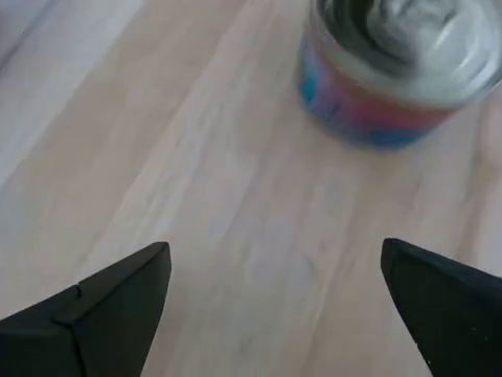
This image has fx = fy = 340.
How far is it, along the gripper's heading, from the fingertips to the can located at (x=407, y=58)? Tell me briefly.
4.2 cm or so.
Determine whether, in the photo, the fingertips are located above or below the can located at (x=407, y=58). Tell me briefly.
In the photo, the fingertips are below the can located at (x=407, y=58).
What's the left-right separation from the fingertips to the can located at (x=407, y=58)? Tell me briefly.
5.2 cm to the right to line up with the can located at (x=407, y=58).
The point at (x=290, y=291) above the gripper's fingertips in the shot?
No.
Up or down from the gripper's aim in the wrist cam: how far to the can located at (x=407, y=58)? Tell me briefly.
Should be 6.0 cm up.
